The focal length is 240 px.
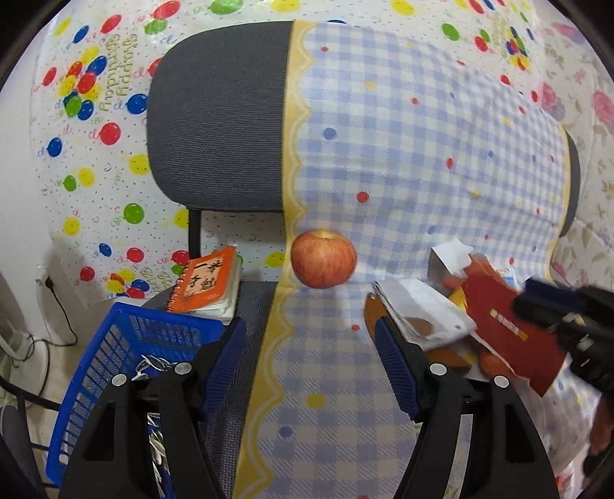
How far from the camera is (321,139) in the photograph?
23.9 cm

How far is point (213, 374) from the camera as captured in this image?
0.238 feet

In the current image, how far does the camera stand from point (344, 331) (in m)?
0.232

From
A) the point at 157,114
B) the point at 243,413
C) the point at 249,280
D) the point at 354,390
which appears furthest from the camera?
the point at 249,280

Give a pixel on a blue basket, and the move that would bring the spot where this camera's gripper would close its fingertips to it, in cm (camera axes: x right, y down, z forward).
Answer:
(127, 368), offset (-15.7, 5.8, 1.3)

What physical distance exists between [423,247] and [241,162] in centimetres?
26.7

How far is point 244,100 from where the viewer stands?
0.218 meters

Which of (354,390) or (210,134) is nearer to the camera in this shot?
(354,390)

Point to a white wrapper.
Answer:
[426,311]

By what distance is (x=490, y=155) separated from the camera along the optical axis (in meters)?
0.242

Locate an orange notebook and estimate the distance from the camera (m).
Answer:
(209, 282), 0.242 m

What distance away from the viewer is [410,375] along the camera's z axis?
7.1cm

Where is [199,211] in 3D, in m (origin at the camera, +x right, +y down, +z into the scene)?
(-0.147, -0.067, 0.289)

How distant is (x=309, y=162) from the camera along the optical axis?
0.826 feet

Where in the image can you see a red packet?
(510, 329)

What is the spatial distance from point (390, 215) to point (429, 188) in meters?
0.064

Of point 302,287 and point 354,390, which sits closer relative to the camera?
point 354,390

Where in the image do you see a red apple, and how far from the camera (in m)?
(324, 259), 0.271 m

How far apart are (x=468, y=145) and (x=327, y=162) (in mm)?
199

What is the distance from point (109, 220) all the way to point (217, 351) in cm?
46.9

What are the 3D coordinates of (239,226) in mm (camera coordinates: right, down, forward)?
(-131, -66, 431)

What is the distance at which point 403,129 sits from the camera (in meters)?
0.228
